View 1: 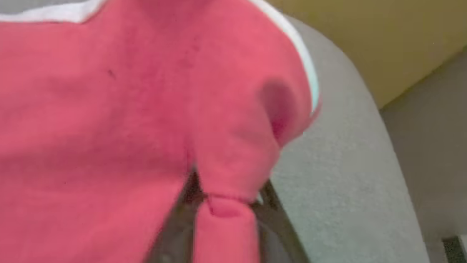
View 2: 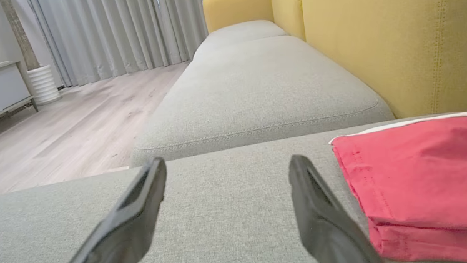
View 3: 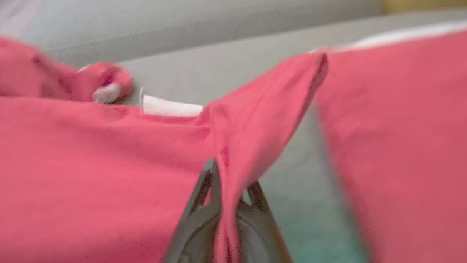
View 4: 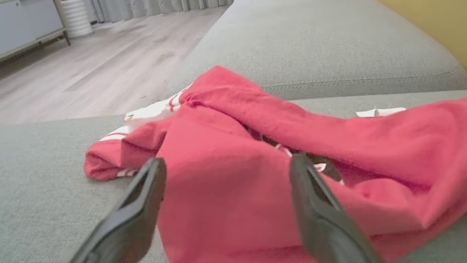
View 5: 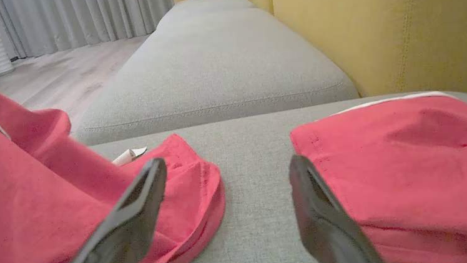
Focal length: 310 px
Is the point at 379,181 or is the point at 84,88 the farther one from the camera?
point at 84,88

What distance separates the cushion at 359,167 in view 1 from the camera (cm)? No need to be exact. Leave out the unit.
24

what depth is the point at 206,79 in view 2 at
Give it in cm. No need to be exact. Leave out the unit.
92

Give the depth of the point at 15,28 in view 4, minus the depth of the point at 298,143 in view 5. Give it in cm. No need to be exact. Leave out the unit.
193

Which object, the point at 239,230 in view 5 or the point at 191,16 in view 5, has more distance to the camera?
point at 191,16 in view 5

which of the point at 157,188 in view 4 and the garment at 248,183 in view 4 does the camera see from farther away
garment at 248,183 in view 4

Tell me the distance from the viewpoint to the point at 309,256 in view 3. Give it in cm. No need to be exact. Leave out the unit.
13

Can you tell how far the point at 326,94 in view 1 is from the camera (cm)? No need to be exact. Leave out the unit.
27

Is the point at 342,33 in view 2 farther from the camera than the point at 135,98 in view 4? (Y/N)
N

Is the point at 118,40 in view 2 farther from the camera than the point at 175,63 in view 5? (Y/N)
Y

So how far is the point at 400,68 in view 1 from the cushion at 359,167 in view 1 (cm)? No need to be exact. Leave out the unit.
26

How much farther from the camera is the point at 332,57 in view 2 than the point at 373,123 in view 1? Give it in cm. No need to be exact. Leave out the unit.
78

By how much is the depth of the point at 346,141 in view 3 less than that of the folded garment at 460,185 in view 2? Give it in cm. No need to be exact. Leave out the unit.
8

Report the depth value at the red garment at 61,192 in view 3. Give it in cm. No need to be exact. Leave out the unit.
12

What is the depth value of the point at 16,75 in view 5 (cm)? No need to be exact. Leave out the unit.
268

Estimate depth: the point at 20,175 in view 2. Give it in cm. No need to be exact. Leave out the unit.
151

